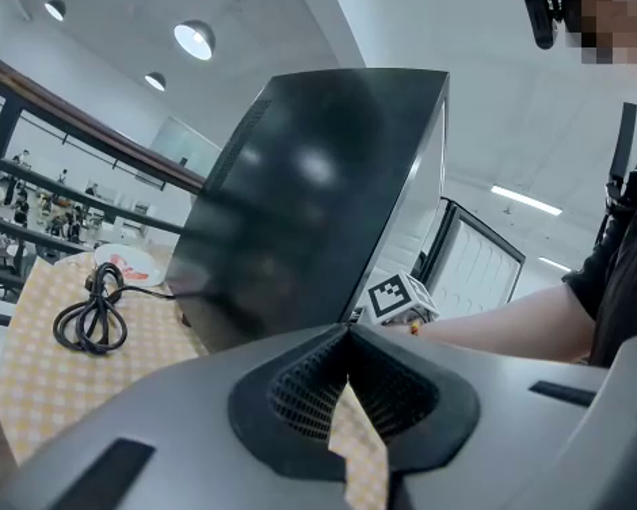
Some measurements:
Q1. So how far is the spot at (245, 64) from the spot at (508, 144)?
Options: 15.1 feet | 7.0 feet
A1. 15.1 feet

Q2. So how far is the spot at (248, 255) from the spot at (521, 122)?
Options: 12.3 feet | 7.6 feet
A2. 12.3 feet

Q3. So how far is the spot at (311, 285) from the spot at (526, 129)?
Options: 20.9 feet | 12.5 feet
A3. 12.5 feet

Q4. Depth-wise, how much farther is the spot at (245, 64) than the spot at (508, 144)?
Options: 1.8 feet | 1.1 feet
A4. 1.1 feet

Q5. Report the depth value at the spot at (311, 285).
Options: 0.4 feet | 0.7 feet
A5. 0.7 feet

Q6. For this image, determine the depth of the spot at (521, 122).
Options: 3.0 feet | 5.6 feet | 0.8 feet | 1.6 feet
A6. 5.6 feet

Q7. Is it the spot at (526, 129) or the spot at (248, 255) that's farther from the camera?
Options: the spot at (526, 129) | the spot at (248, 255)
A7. the spot at (526, 129)

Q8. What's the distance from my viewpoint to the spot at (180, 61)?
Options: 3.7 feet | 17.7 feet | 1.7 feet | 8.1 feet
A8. 8.1 feet

